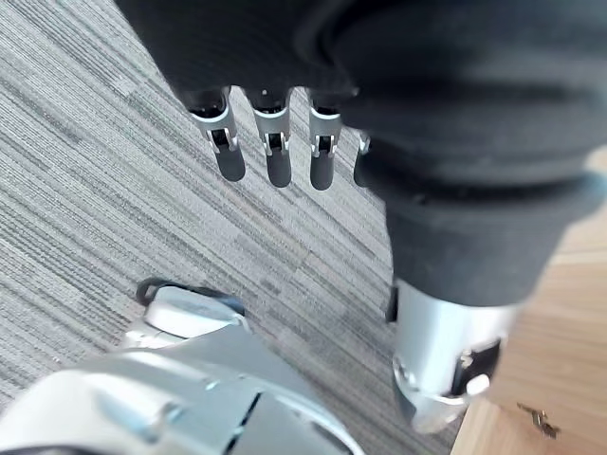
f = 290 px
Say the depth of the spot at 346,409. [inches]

25.2 in

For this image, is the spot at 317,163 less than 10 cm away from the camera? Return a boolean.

False

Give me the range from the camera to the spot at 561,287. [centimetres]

38.5 cm

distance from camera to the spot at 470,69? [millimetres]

37 mm

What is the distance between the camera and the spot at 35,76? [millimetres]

498 mm

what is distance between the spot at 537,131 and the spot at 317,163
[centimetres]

13.2 cm

